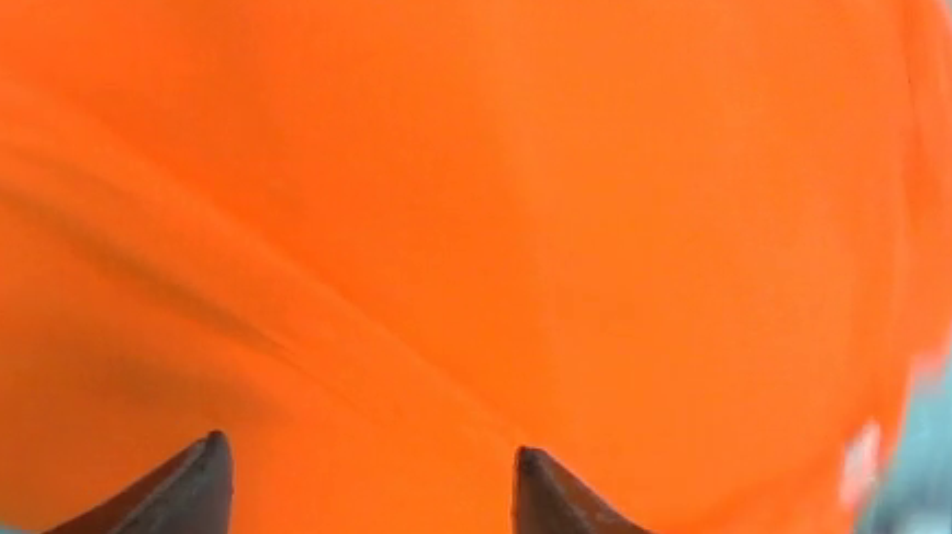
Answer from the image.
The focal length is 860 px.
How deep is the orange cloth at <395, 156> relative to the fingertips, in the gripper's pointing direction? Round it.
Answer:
Looks like 14 cm.
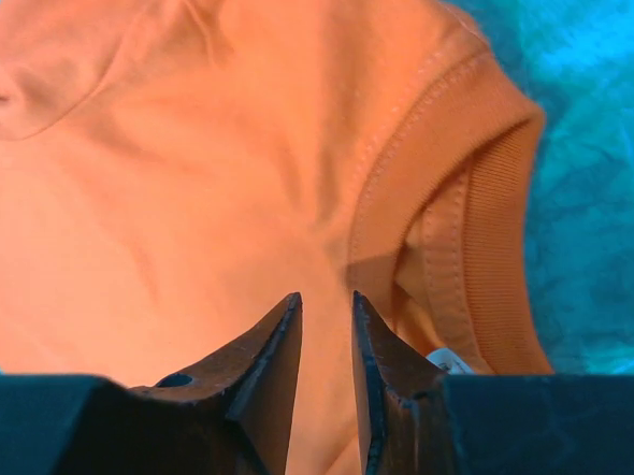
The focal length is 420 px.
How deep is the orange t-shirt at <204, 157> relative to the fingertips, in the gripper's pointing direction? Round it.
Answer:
Looks like 6 cm.
